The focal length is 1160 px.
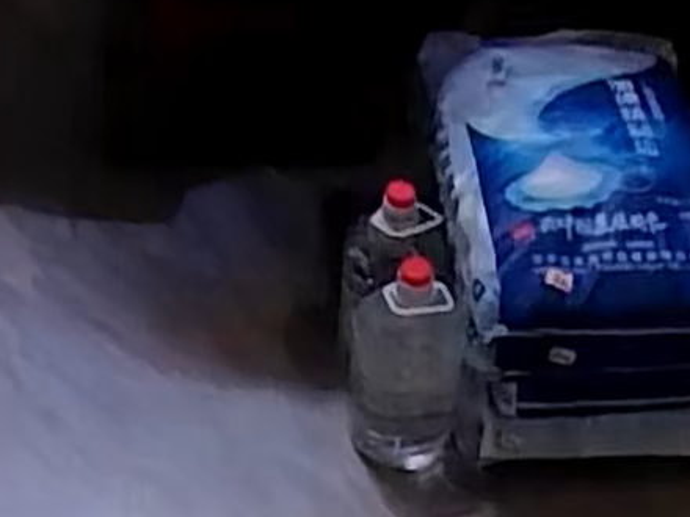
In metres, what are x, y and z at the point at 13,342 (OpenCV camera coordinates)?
(-0.550, 0.141, 1.962)

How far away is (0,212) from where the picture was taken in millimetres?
2111

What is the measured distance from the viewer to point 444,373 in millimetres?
1740

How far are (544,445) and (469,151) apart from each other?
0.450 m

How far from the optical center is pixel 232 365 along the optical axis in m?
1.920

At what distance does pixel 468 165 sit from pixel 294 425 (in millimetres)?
483

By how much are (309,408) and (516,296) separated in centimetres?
46.8

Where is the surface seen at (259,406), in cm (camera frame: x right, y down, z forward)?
(-13.4, 23.3, 182.7)

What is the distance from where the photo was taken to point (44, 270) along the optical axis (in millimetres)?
2044

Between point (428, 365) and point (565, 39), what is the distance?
56.4cm

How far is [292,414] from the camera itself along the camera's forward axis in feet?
5.966

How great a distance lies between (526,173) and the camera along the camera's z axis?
1601 millimetres

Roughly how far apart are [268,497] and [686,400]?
631 millimetres

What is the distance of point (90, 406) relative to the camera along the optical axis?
1863 mm

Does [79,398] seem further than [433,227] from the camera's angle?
Yes

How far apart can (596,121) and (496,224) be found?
0.271 m

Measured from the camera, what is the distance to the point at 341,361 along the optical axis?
1.884 m

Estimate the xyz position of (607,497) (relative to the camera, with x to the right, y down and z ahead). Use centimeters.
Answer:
(39.3, 35.6, 169.9)

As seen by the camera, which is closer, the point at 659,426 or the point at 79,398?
the point at 659,426

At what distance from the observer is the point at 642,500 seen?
1.692 meters
